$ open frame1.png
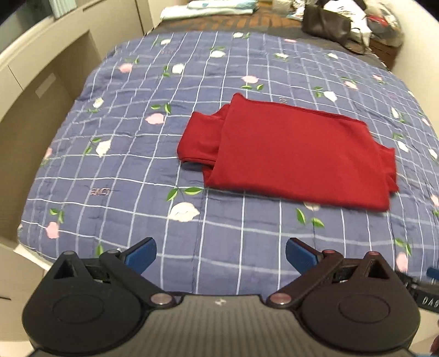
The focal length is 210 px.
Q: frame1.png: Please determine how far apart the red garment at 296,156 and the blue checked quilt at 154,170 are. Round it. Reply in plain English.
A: approx 30 cm
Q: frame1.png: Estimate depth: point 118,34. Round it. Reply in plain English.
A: Close to 112 cm.
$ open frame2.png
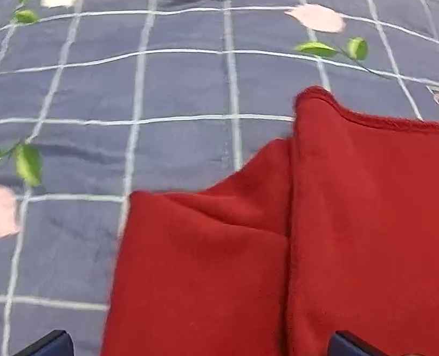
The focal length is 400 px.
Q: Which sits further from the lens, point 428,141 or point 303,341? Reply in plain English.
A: Point 428,141 is deeper.
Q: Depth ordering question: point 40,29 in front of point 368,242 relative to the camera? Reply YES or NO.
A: NO
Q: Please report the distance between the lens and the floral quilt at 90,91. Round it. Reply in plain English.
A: About 28 cm.
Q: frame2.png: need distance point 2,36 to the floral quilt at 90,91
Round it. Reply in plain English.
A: Estimated: 14 cm.
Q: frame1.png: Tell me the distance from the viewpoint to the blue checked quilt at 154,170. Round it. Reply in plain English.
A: About 41 cm.
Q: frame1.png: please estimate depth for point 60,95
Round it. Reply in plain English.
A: Looks like 121 cm.
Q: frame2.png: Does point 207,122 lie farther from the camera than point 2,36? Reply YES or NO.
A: NO
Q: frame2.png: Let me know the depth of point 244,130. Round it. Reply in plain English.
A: 26 cm or so.
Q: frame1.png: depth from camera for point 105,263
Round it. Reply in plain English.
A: Roughly 8 cm from the viewpoint.
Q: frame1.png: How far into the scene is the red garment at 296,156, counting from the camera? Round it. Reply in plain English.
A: The depth is 39 cm.
